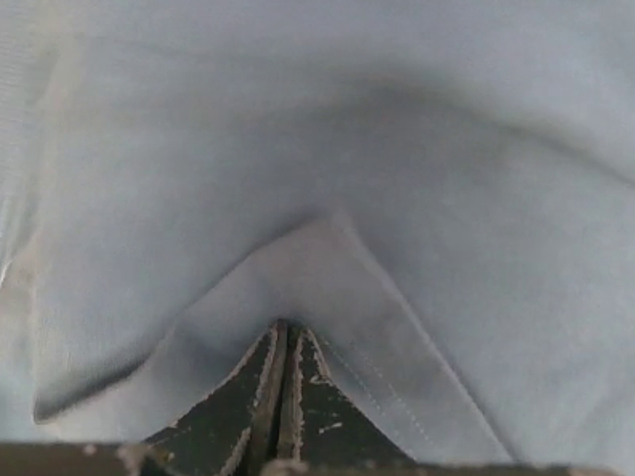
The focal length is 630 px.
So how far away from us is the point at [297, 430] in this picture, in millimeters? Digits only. 85
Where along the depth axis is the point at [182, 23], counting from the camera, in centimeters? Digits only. 13.0
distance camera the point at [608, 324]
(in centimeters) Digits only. 15.9
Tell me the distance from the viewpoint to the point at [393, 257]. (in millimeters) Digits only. 150
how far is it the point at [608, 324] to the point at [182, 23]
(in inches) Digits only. 4.9
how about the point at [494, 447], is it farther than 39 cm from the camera No.
